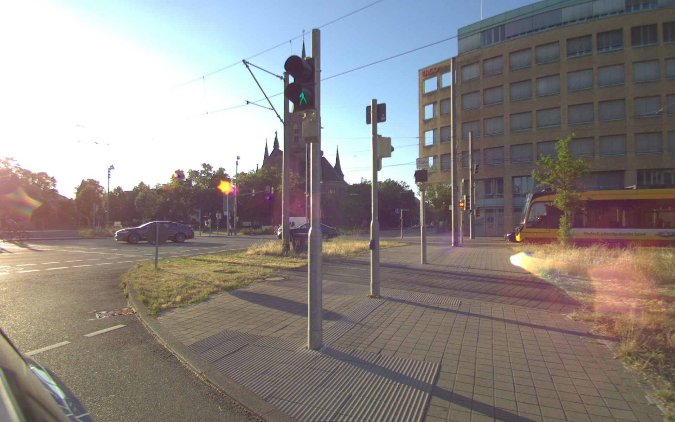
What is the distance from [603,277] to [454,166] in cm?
1337

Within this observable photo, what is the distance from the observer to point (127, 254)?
15653mm

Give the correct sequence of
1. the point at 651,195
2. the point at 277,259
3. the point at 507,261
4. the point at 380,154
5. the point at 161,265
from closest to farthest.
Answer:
the point at 380,154 → the point at 161,265 → the point at 507,261 → the point at 277,259 → the point at 651,195

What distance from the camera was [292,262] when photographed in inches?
455

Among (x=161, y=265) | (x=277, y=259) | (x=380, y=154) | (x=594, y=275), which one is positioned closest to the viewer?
(x=380, y=154)

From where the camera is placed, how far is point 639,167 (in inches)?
1371

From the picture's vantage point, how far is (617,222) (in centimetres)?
1936

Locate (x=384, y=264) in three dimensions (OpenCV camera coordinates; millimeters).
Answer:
(1620, 1645, 10856)

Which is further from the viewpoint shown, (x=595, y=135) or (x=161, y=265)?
(x=595, y=135)

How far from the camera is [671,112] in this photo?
3383 centimetres

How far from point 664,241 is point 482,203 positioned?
24289 millimetres

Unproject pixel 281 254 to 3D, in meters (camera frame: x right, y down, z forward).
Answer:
(-1.99, 1.70, 13.69)

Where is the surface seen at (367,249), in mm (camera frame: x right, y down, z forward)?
(1639, 1795, 16377)

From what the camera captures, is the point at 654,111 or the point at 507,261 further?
the point at 654,111

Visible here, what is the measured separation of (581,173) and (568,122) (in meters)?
24.2

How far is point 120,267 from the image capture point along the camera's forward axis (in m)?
10.8

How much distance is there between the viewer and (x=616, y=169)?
3554 centimetres

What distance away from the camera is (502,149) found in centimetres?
4086

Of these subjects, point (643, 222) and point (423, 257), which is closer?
point (423, 257)

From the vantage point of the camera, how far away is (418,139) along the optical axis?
1897 inches

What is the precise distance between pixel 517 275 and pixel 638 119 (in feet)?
125

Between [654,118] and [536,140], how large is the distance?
32.8 ft

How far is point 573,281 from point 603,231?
1499cm
